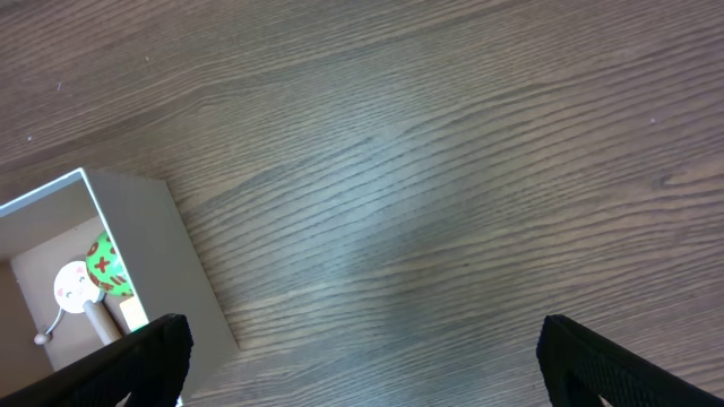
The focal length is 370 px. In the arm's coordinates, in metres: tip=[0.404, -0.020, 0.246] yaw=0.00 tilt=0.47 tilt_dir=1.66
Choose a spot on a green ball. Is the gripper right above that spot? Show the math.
Green ball: pixel (106, 271)
Going straight down, the gripper lands at: (372, 249)
Gap right in the picture ≈ -0.216 m
Gap up in the picture ≈ -0.017 m
Picture right, in the arm's axes = (cos(yaw), sin(yaw)) = (cos(0.00), sin(0.00)) = (1.000, 0.000)
Picture up, in the arm's axes = (-sin(yaw), cos(yaw)) = (0.000, 1.000)
Move = gap right · picture right + gap up · picture up = -0.216 · (1.000, 0.000) + (-0.017) · (0.000, 1.000) = (-0.216, -0.017) m
New position = tip + move = (0.404, -0.020) + (-0.216, -0.017) = (0.188, -0.037) m
Distance to move = √((-0.216)² + (-0.017)²) = 0.217 m
Lined up (within 0.02 m)? 0.217 ≥ 0.02, so no
